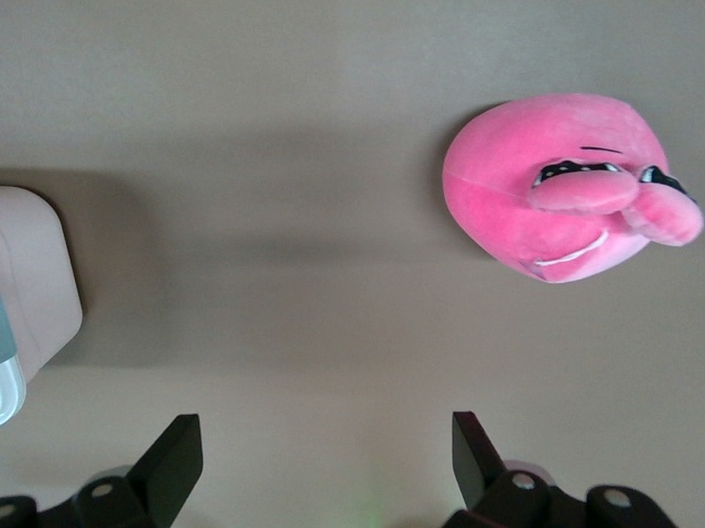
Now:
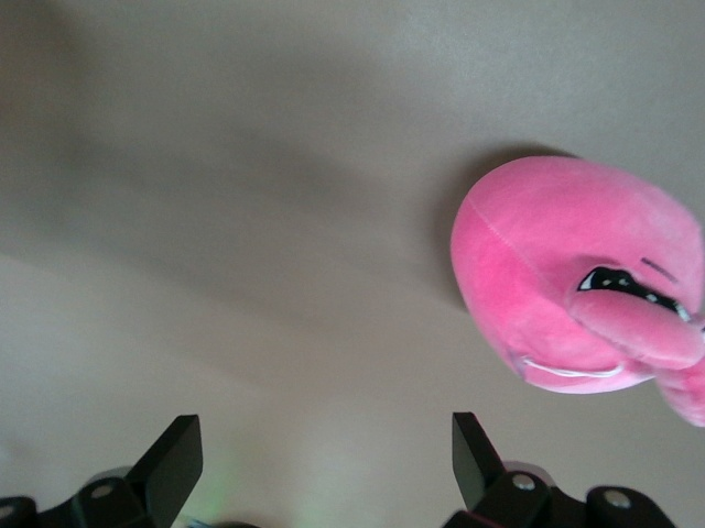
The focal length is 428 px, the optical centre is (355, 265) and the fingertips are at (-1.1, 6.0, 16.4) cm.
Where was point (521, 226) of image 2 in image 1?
[482, 167]
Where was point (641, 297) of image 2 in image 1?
[576, 171]
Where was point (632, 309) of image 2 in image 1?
[567, 181]
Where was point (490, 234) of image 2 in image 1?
[465, 184]
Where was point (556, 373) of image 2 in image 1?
[564, 260]
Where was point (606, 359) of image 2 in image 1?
[592, 231]
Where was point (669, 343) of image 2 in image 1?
[600, 191]
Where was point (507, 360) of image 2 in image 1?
[525, 271]
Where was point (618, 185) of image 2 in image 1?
[541, 105]
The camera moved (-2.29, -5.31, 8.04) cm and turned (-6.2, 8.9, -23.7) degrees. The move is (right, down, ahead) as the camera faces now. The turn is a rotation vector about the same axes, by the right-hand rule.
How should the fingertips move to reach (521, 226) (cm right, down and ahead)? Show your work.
Same point in image 1: (482, 167)
Lens distortion: small
With the camera's turn undone = (482, 167) rotated by (6.2, -8.9, 23.7) degrees = (453, 169)
Disparity in x = 453 − 521 = -68 px
Pixels from centre = 453 − 355 = 98 px
Depth = (focal length × move right − pixels from centre × move ahead) ÷ disparity = (428 × (-2.29) − 98 × 8.04) ÷ (-68) = (-980.12 − 787.92) ÷ (-68) = -1768.04 ÷ (-68) = 26.0 cm
Right of the camera = (x − centre x) × depth ÷ focal length = (521 − 355) × 26.0 ÷ 428 = 10.1 cm
Down from the camera = (y − centre y) × depth ÷ focal length = (226 − 265) × 26.0 ÷ 428 = -2.4 cm
Offset = (right, down, depth) − fingertips = (10.1, -2.4, 26.0) − (-1.1, 6.0, 16.4) = (11.2, -8.4, 9.6) cm
If I closed now, would that point be between the fingertips? no
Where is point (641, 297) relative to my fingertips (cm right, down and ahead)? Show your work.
Same point in image 1: (576, 171)
Lens distortion: small
With the camera's turn undone = (576, 171) rotated by (6.2, -8.9, 23.7) degrees = (529, 211)
Disparity in x = 529 − 641 = -112 px
Pixels from centre = 529 − 355 = 174 px
Depth = (focal length × move right − pixels from centre × move ahead) ÷ disparity = (428 × (-2.29) − 174 × 8.04) ÷ (-112) = (-980.12 − 1398.96) ÷ (-112) = -2379.08 ÷ (-112) = 21.2 cm
Right of the camera ≈ 14.4 cm
Down from the camera ≈ 1.6 cm
Offset = (right, down, depth) − fingertips = (14.4, 1.6, 21.2) − (-1.1, 6.0, 16.4) = (15.5, -4.4, 4.8) cm
If I closed now, would that point be between the fingertips? no
